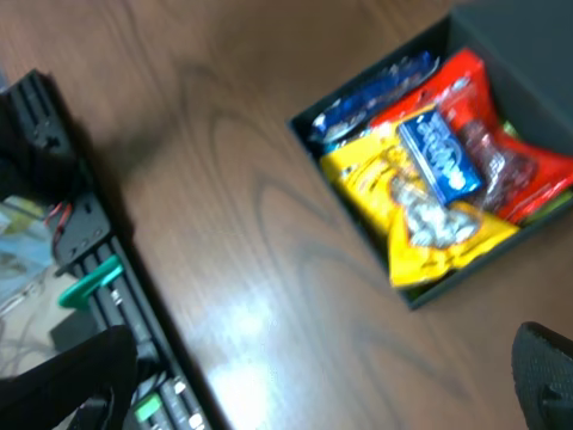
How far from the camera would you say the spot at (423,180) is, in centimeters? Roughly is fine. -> 31 centimeters
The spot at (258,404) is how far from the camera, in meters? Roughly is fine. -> 0.38 meters
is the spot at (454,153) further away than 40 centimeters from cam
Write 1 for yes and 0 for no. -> 0
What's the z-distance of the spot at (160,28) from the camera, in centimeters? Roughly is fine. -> 55 centimeters
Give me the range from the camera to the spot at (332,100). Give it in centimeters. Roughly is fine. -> 36 centimeters
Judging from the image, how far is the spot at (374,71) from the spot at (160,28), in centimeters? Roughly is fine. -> 35 centimeters
